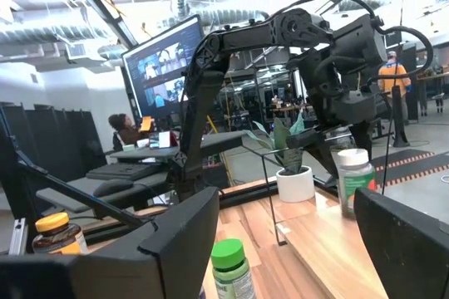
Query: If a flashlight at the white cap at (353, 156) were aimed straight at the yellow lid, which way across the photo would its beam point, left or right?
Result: Left.
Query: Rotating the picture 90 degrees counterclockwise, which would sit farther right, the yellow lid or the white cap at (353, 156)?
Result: The yellow lid.
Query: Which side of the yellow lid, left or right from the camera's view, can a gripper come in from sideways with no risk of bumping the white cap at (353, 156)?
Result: Left.
